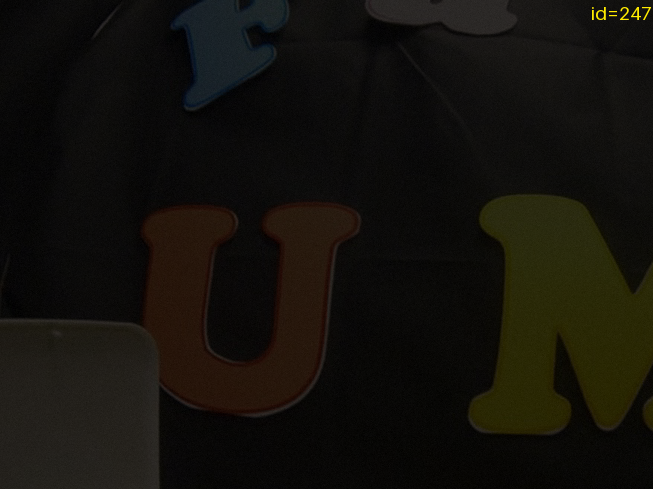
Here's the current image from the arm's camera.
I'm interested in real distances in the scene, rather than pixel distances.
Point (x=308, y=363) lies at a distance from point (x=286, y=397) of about 56 millimeters.
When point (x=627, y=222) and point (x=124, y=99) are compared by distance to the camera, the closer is point (x=627, y=222).
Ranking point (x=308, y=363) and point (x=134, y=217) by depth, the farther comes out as point (x=134, y=217).
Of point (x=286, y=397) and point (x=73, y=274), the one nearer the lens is point (x=286, y=397).
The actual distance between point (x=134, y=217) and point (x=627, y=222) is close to 663 millimeters.
